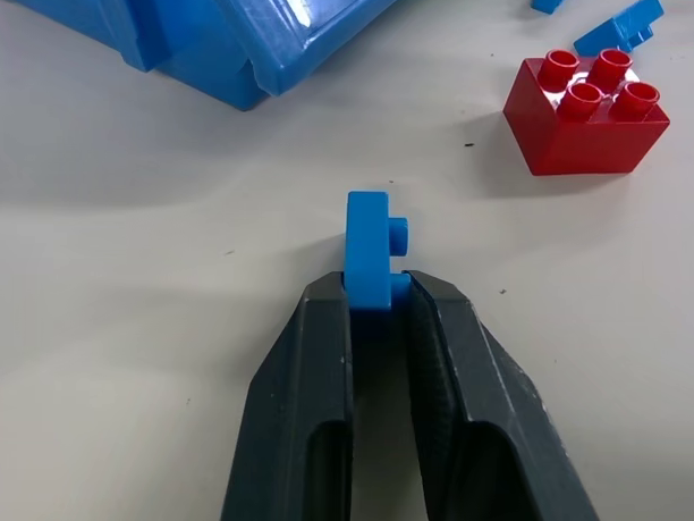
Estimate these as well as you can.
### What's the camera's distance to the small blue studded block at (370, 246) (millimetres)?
Maybe 94 mm.

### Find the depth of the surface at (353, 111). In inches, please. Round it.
6 in or so.

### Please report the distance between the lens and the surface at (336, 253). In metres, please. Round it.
That's 0.11 m.

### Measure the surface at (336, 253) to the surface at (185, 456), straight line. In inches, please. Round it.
Just about 2 in.

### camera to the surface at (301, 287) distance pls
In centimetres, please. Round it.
Roughly 10 cm.

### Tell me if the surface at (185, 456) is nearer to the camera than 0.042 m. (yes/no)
No

